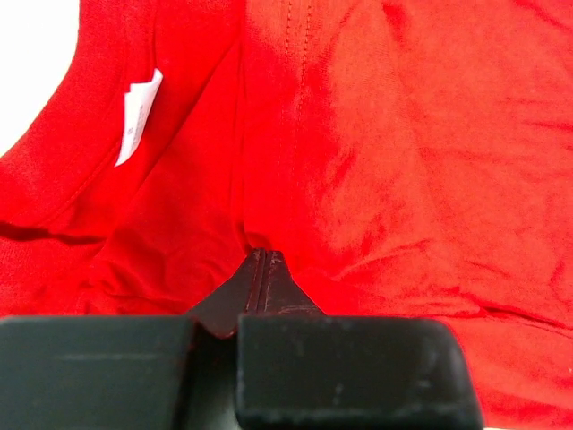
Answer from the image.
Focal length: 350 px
Prompt: What's the camera depth reading for point x=411, y=181? A rough figure will do.
Response: Approximately 16 centimetres

Prompt: Can you estimate how far point x=484, y=366 is from point x=424, y=40? A rough figure will do.
Response: Approximately 20 centimetres

Prompt: Which has the larger distance to the camera, point x=225, y=371 or point x=547, y=193?
Response: Point x=547, y=193

Prompt: Need depth of point x=484, y=366 from the camera. A rough figure will do.
Response: Approximately 22 centimetres

Prompt: What is the direct line distance between point x=100, y=171 and point x=411, y=181? A rough figure will do.
Response: Approximately 13 centimetres

